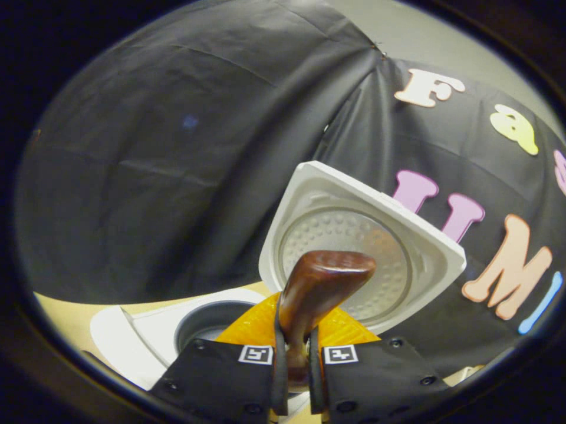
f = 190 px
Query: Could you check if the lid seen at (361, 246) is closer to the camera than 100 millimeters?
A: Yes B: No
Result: B
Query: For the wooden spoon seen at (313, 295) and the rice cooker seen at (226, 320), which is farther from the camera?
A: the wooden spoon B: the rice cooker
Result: B
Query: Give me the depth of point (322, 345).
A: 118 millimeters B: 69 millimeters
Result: B
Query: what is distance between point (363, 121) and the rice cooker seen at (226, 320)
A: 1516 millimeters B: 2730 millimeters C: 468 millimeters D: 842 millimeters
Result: D
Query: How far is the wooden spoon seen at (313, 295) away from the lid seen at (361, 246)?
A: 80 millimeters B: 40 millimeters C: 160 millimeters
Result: C
